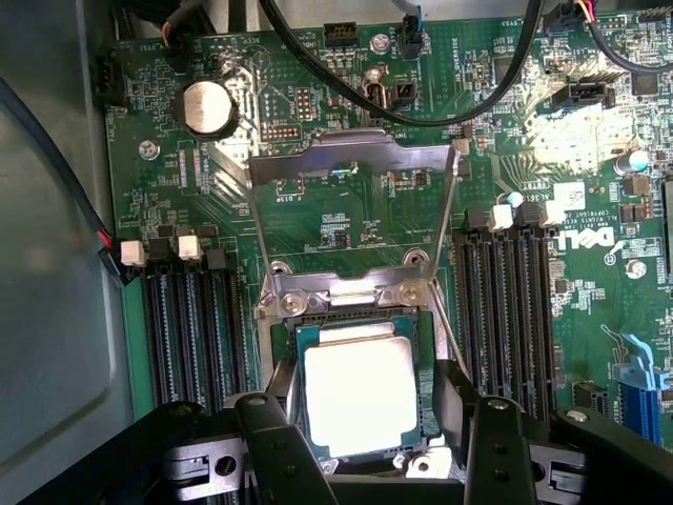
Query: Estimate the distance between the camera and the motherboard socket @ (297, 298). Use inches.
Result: 6.4 inches
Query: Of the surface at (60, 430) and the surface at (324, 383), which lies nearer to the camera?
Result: the surface at (60, 430)
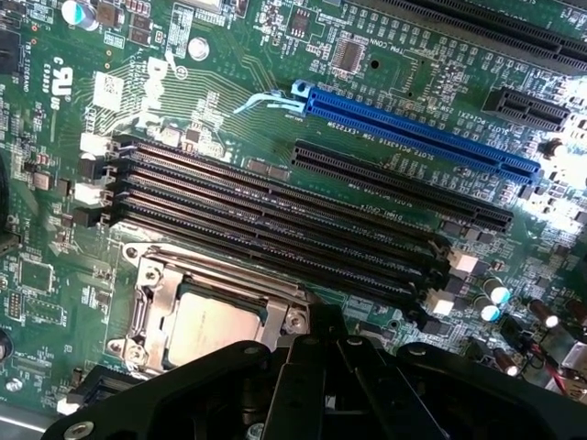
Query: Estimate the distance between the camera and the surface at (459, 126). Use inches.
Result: 5.5 inches
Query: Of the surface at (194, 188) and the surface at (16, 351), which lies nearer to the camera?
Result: the surface at (194, 188)
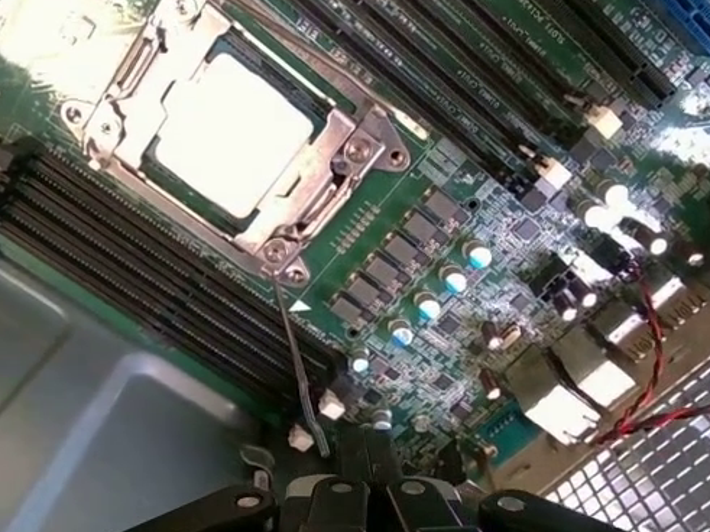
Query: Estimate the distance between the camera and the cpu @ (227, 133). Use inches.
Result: 7.3 inches
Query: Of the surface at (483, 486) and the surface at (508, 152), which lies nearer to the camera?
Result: the surface at (508, 152)
